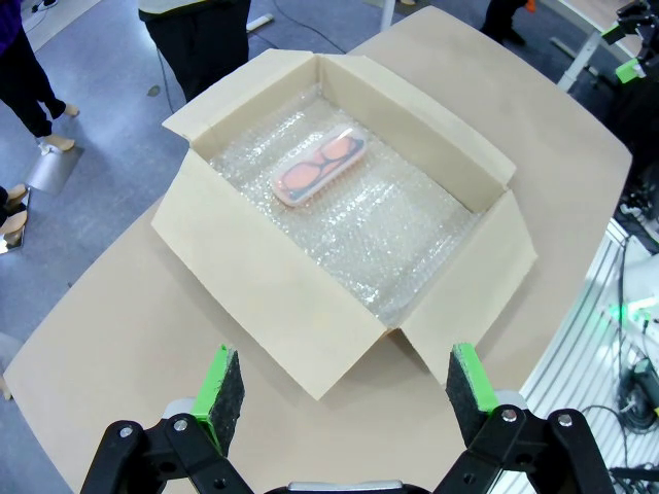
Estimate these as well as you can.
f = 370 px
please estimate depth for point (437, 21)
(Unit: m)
Close to 0.731 m.
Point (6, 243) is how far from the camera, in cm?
134.9 cm from the camera.
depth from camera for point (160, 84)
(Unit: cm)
The camera is 176.7 cm from point (160, 84).
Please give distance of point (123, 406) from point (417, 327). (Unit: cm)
Estimated: 40.3 cm.
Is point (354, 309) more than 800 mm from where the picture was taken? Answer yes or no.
no
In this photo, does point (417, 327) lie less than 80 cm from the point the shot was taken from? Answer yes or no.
yes
